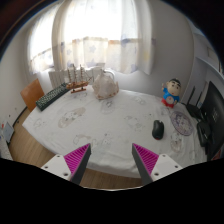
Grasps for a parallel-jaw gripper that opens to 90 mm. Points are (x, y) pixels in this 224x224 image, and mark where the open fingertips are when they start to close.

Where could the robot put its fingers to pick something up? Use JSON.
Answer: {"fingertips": [[151, 127], [164, 132]]}

